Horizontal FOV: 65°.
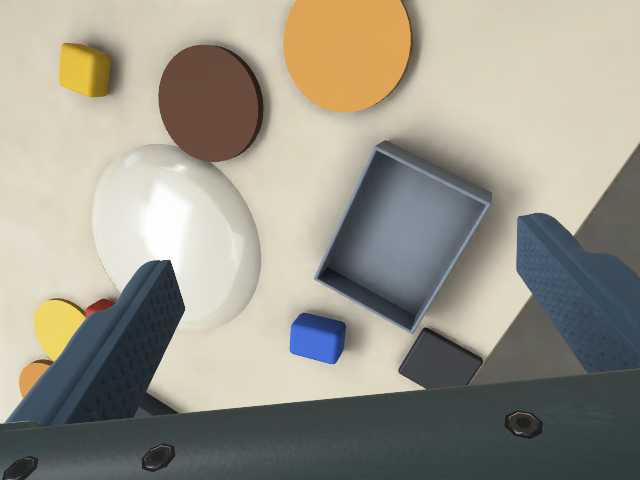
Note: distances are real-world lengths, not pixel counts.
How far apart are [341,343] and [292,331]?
44mm

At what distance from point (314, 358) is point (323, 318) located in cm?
3.6

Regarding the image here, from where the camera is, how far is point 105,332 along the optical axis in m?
0.126

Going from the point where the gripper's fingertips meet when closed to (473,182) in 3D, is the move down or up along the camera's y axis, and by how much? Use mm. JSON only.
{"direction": "up", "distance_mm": 51}

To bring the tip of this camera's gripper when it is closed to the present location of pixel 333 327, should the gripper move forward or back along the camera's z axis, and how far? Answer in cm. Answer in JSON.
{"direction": "forward", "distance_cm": 26.7}

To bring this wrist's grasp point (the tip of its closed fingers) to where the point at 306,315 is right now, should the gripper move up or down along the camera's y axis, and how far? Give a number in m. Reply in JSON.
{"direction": "down", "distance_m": 0.060}

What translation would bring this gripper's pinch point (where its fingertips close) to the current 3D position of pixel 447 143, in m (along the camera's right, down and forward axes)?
(0.087, -0.079, 0.204)

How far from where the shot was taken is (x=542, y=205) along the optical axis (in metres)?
0.360

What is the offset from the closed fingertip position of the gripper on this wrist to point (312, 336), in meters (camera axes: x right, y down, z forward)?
(-0.014, 0.075, 0.264)

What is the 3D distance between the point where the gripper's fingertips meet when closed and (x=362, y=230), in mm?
242

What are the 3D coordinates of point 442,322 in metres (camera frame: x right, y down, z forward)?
(0.102, 0.069, 0.414)

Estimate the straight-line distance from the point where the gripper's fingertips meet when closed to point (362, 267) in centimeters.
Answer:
25.2

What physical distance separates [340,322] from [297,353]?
0.153 feet

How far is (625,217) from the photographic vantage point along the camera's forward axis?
40.59 inches

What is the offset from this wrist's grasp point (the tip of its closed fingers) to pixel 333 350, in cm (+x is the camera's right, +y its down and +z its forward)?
(0.4, 8.6, 26.2)

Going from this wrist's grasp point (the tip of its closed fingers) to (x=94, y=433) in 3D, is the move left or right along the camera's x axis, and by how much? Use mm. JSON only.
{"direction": "left", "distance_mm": 42}

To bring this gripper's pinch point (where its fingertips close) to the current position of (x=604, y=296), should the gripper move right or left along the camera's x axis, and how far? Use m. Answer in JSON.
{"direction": "right", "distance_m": 0.056}

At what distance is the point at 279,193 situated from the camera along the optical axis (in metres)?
0.427

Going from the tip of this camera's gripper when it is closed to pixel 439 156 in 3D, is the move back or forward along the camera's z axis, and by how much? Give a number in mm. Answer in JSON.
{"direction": "forward", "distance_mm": 209}

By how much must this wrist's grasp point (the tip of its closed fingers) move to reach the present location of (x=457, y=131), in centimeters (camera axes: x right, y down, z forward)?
(9.3, -8.7, 20.0)
